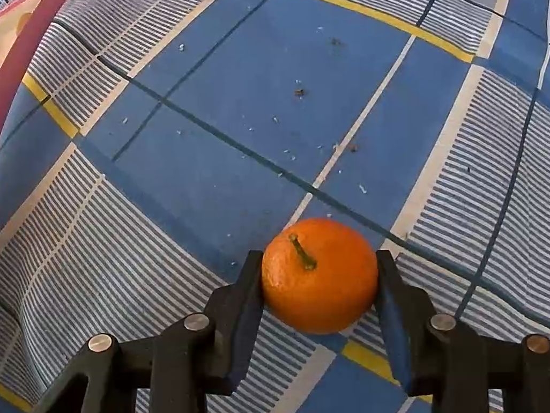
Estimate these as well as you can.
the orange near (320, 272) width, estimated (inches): 1.4
